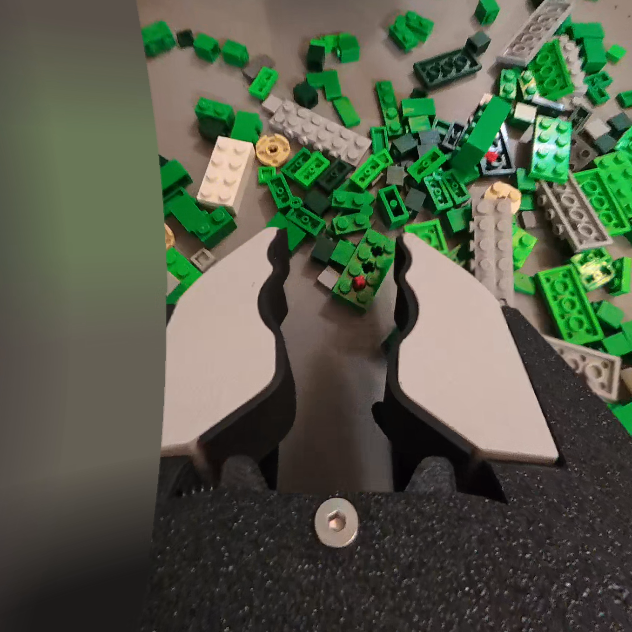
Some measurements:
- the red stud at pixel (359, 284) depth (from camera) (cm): 14.7
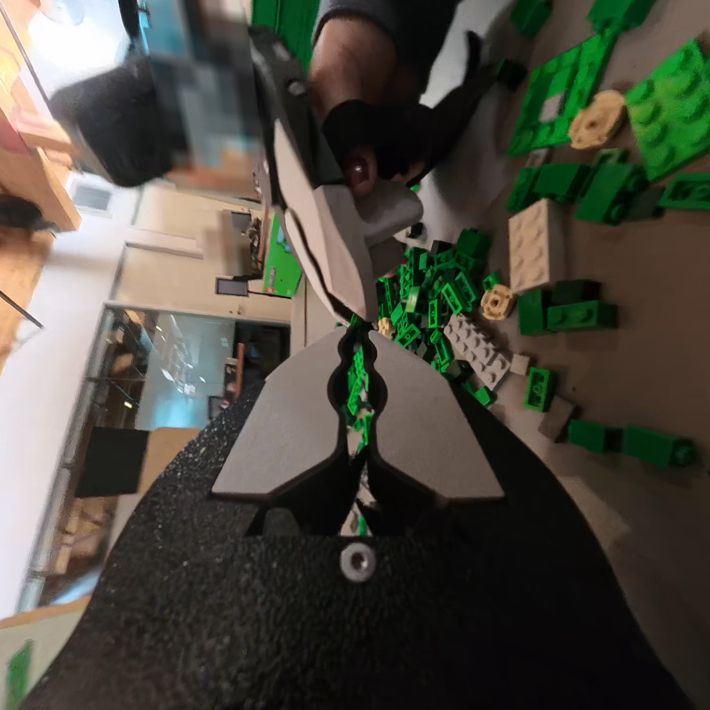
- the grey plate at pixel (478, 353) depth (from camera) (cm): 14.0
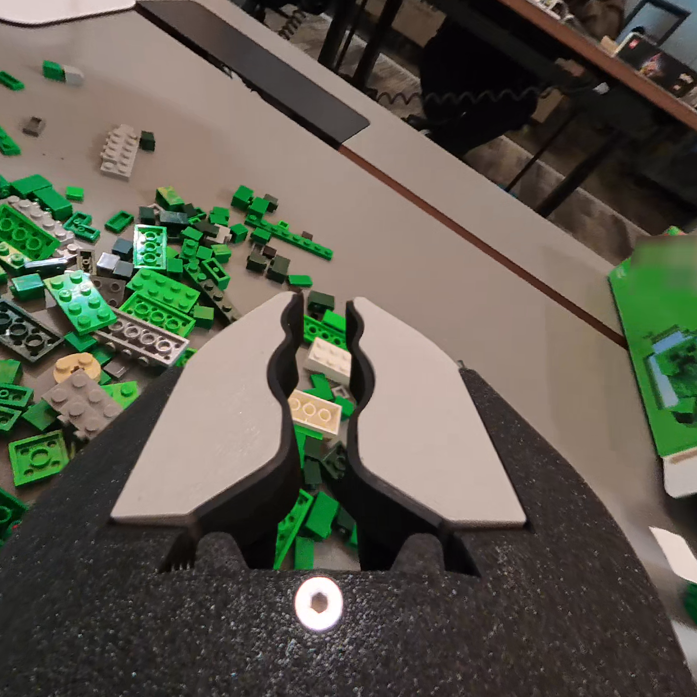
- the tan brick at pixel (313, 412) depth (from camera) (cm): 19.0
